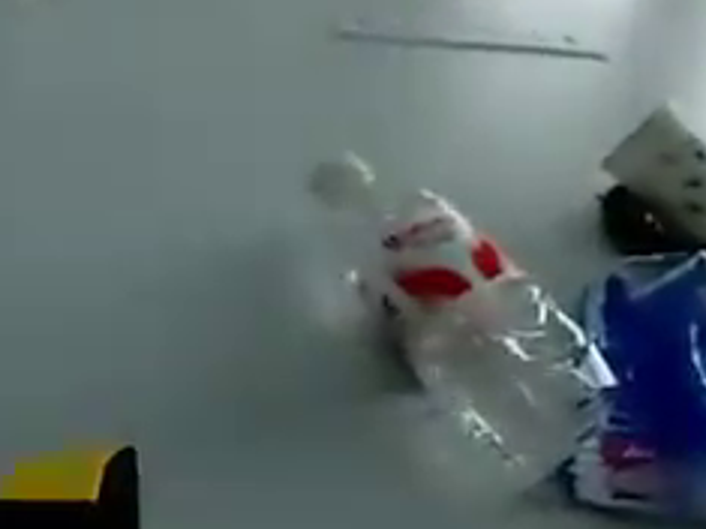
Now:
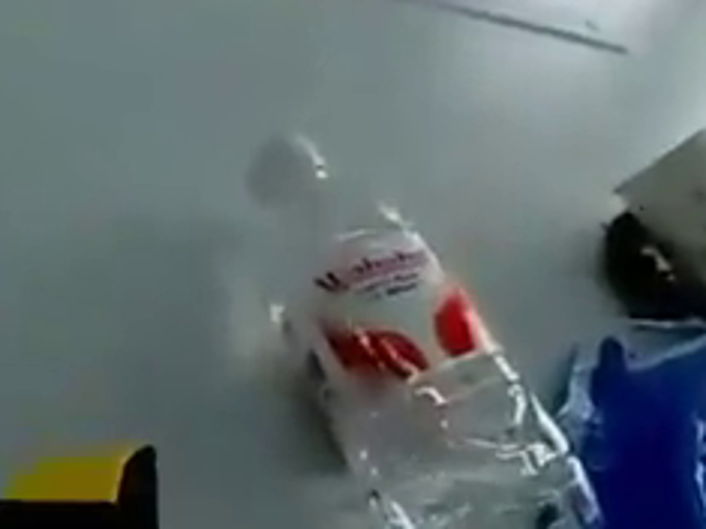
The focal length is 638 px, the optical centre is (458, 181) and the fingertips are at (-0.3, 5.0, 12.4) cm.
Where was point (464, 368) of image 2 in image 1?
[499, 287]
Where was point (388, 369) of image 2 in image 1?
[442, 292]
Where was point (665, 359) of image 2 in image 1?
[659, 285]
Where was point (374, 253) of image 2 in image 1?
[420, 218]
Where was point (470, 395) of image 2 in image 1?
[506, 308]
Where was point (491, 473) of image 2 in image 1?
[530, 368]
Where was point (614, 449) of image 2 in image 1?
[630, 364]
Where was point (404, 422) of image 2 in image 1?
[461, 343]
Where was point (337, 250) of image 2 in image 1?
[393, 221]
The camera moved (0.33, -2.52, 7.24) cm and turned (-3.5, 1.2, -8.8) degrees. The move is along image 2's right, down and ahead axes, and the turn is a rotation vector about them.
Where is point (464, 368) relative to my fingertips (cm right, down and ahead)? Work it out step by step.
Same point in image 1: (499, 287)
Lens distortion: small
Corrected for the turn = (499, 287) rotated by (3.5, -1.2, 8.8) degrees = (472, 251)
Disparity in y = 251 - 368 = -117 px
Pixels from centre = 251 - 181 = 70 px
Depth = (focal length * move down - pixels from centre * move ahead) / disparity = (638 * (-2.52) - 70 * 7.24) / (-117) = (-1607.76 - 506.8) / (-117) = -2114.56 / (-117) = 18.1 cm
Right of the camera = (x - centre x) * depth / focal length = (464 - 458) * 18.1 / 638 = 0.2 cm
Down from the camera = (y - centre y) * depth / focal length = (368 - 181) * 18.1 / 638 = 5.3 cm
From the fingertips = (right, down, depth) - fingertips = (0.2, 5.3, 18.1) - (-0.3, 5.0, 12.4) = (0.5, 0.3, 5.7) cm
Between the fingers? no
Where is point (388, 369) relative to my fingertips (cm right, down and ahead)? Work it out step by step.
Same point in image 1: (442, 292)
Lens distortion: small
Corrected for the turn = (442, 292) rotated by (3.5, -1.2, 8.8) degrees = (415, 248)
Disparity in y = 248 - 369 = -121 px
Pixels from centre = 248 - 181 = 67 px
Depth = (focal length * move down - pixels from centre * move ahead) / disparity = (638 * (-2.52) - 67 * 7.24) / (-121) = (-1607.76 - 485.08) / (-121) = -2092.84 / (-121) = 17.3 cm
Right of the camera ~ -2.0 cm
Down from the camera ~ 5.3 cm
From the fingertips = (right, down, depth) - fingertips = (-2.0, 5.3, 17.3) - (-0.3, 5.0, 12.4) = (-1.7, 0.3, 4.9) cm
Between the fingers? no
